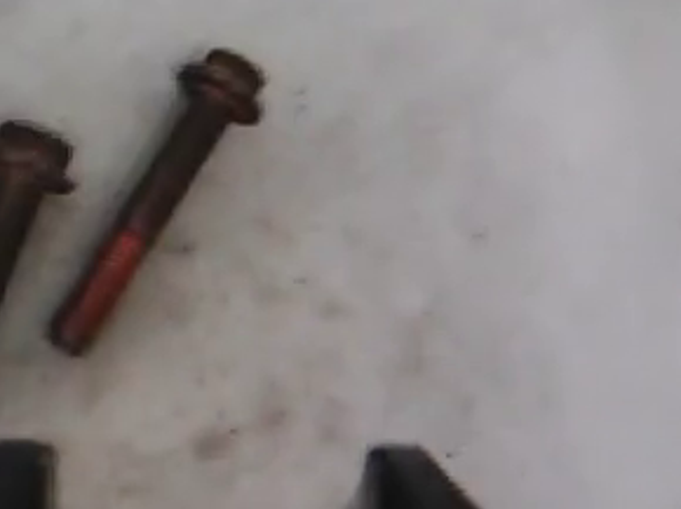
<question>Looking at this photo, what's the depth of the spot at x=167, y=266?</question>
<answer>23.9 cm</answer>
<question>How far is the spot at x=372, y=160 away from the spot at x=308, y=52?</question>
<answer>3.0 cm</answer>
<question>Next, the distance between the spot at x=470, y=34 and the spot at x=639, y=209.</question>
<answer>7.2 cm</answer>
<question>Find the depth of the spot at x=372, y=160.</question>
<answer>27.3 cm</answer>
<question>Measure how far the spot at x=499, y=17 and the spot at x=522, y=345 are from each other.</question>
<answer>8.3 cm</answer>
<question>Along the viewing direction, how far away is the spot at x=639, y=209?</question>
<answer>32.7 cm</answer>
